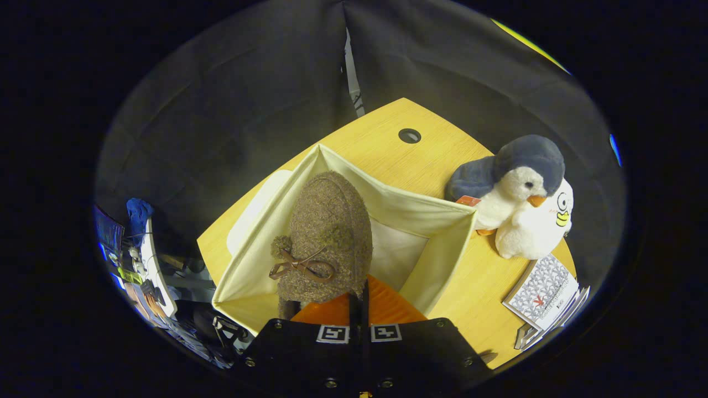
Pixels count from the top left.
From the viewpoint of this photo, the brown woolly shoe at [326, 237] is 4.6 in away.
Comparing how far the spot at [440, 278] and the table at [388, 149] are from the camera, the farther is the table at [388, 149].
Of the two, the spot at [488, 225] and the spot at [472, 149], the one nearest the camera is the spot at [488, 225].
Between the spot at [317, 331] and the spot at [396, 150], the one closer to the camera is the spot at [317, 331].
